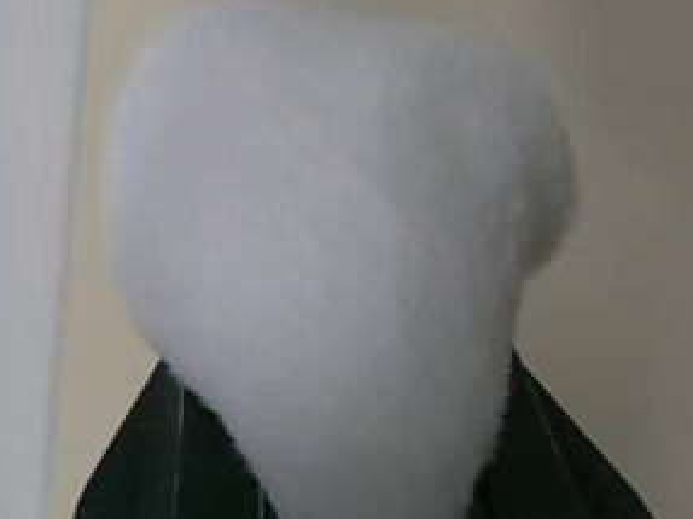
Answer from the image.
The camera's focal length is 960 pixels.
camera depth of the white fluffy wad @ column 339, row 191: 62 mm.
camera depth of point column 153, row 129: 66 mm.
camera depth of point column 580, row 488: 68 mm.
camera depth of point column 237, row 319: 62 mm.
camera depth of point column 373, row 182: 62 mm.
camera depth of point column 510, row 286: 70 mm.
